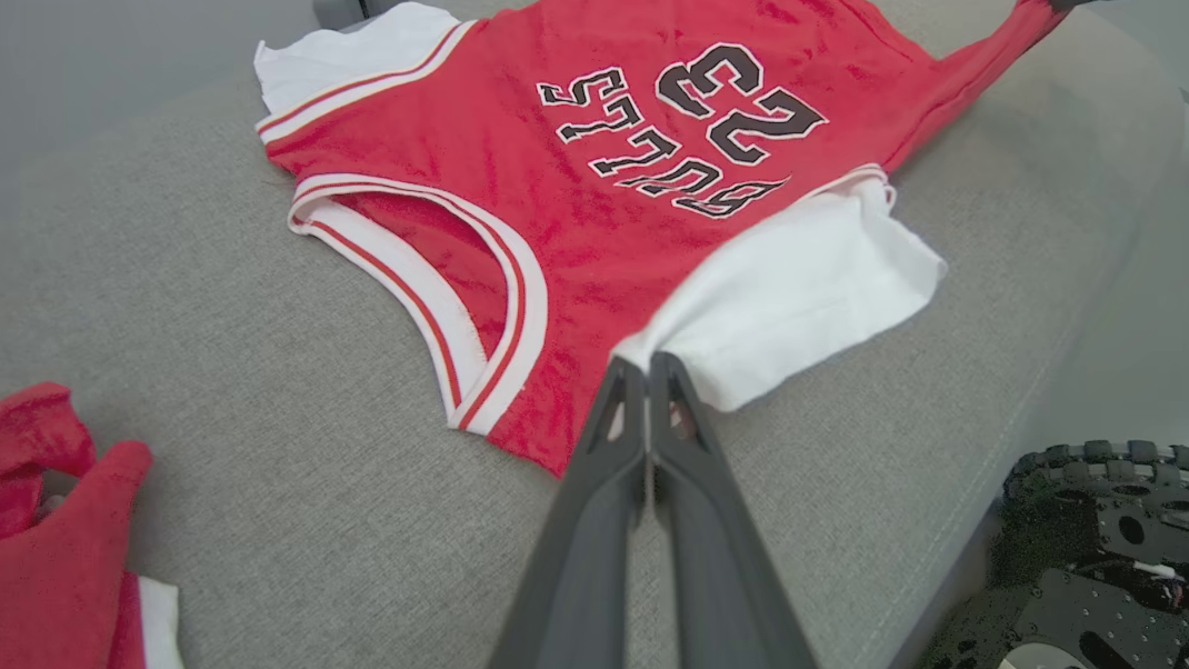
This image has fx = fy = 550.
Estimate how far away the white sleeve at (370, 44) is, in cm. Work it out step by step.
Physical span ~ 12.7 cm
Opposite edges: (261, 81), (453, 17)
Span in the image = sqrt((453 - 261)**2 + (81 - 17)**2) = 202 px
Depth = focal length * physical span / span in the image = 550 * 12.7 / 202 = 34.6 cm
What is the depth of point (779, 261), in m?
0.154
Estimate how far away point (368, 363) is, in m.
0.230
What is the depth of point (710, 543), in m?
0.069
